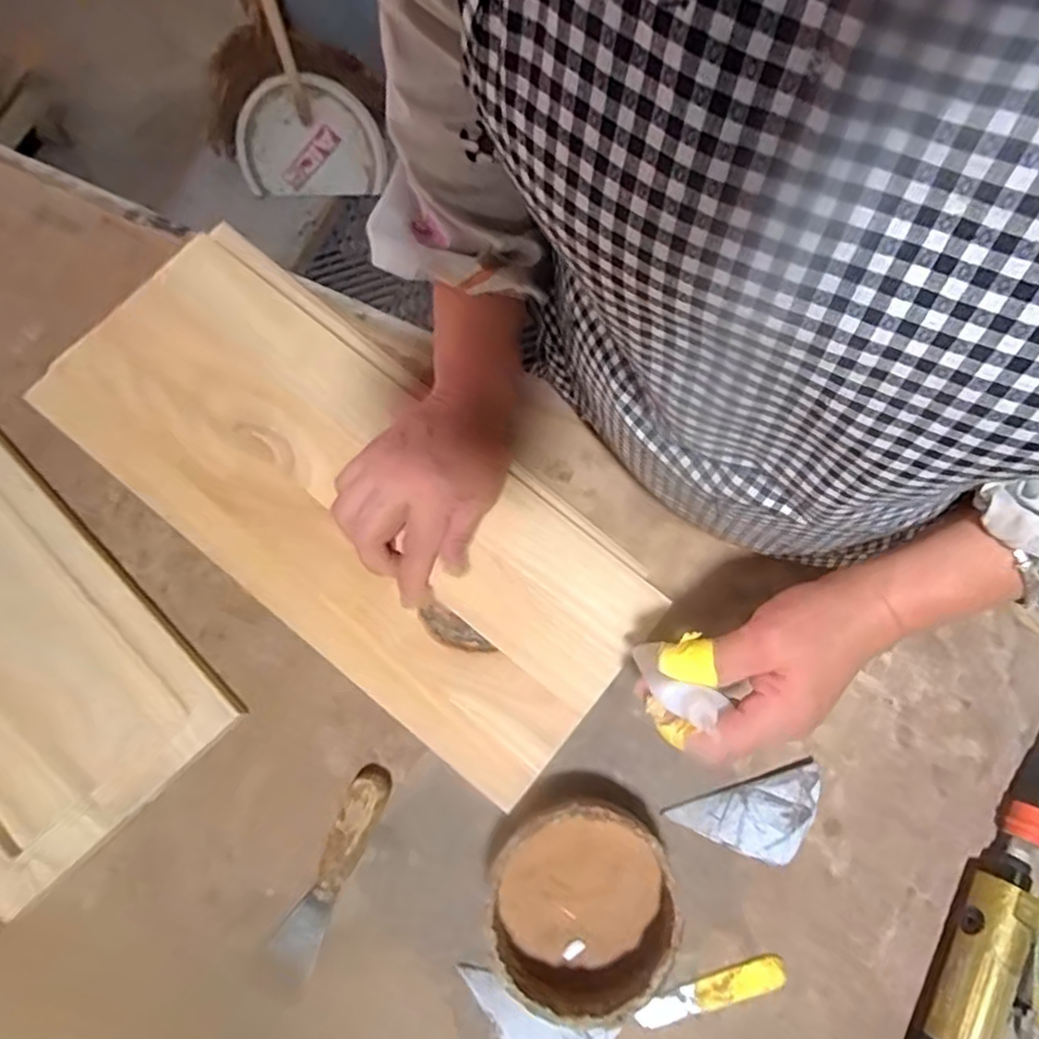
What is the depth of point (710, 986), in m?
0.44
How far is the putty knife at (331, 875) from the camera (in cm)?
44.4
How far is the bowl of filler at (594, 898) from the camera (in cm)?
42.4
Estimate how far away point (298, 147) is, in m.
1.37
